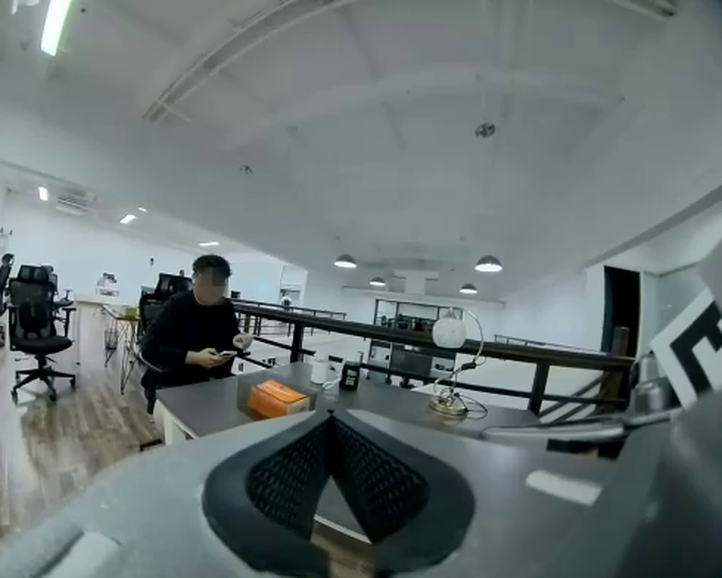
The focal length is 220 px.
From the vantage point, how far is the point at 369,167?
11.112ft

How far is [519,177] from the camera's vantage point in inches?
111.66

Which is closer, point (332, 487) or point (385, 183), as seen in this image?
point (332, 487)

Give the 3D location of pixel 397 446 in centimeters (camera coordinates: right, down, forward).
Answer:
(1.5, 5.8, 7.2)

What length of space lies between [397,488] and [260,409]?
604mm

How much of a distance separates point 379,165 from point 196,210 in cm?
295.8

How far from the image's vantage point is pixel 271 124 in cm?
260.0

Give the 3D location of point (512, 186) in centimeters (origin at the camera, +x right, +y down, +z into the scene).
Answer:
(235.3, -159.2, 303.0)

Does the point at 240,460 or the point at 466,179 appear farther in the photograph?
the point at 466,179

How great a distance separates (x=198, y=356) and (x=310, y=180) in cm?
366.1

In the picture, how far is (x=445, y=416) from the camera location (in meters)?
0.721

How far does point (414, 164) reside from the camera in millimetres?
3181

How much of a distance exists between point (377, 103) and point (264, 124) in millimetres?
1572

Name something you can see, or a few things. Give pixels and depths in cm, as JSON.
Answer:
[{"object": "box", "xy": [277, 398], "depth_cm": 51.0}]

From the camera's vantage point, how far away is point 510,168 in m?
2.753

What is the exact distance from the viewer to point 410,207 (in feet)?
13.518

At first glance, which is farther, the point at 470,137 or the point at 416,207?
the point at 416,207

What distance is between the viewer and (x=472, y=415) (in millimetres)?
749
